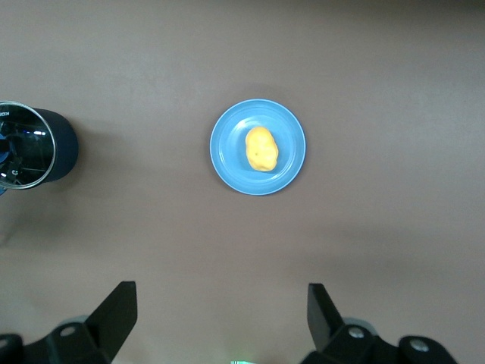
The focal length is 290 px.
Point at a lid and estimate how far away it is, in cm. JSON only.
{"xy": [27, 148], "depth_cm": 59.4}
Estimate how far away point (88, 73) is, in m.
0.62
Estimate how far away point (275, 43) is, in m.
0.60
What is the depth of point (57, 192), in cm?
66.3
